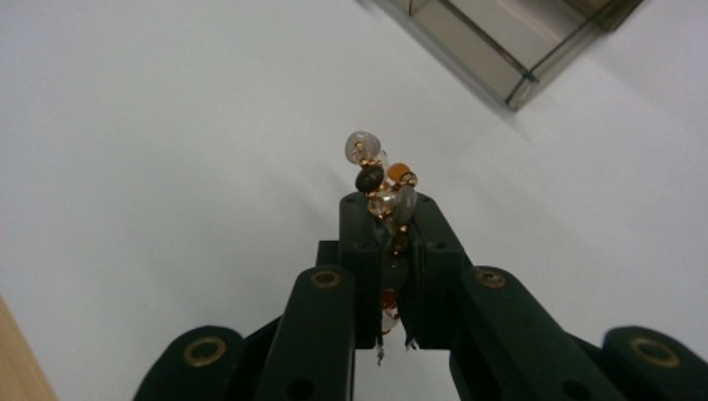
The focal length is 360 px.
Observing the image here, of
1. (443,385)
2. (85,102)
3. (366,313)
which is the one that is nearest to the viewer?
(366,313)

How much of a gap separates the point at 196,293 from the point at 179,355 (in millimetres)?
132

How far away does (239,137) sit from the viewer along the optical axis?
0.631ft

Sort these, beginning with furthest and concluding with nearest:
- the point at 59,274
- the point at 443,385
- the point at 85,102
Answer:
the point at 85,102, the point at 59,274, the point at 443,385

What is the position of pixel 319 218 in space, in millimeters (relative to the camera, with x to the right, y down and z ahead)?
(-16, 8, 179)

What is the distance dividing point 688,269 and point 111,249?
27.5cm

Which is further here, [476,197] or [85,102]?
[85,102]

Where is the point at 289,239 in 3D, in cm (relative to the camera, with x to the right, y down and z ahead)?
(-3.1, 1.9, 17.7)

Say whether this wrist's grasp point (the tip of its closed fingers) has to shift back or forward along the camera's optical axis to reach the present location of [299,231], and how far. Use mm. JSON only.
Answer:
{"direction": "forward", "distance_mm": 66}

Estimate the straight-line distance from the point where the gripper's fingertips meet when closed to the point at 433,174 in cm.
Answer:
7.8

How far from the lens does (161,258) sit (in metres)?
0.180

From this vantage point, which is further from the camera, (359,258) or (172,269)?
(172,269)

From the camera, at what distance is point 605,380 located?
47 mm

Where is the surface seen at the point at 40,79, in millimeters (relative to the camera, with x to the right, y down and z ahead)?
(-181, -71, 209)

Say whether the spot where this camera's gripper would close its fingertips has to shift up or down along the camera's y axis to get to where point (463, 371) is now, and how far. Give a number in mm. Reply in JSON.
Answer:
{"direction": "down", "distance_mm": 24}

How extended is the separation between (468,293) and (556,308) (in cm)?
12.2

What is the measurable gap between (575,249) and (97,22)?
0.291 metres

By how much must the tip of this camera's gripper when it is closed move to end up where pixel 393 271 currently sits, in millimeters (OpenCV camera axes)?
(1, 9, -23)

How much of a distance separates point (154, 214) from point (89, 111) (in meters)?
0.076

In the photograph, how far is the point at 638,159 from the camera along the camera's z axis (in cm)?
17.5

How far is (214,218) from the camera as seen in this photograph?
18.2cm

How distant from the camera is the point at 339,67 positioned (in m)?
0.197

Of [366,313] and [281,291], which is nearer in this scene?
[366,313]

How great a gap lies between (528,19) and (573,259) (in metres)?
0.128

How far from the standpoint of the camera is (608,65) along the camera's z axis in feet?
0.613

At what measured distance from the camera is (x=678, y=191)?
0.171 m

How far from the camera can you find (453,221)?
0.571 ft
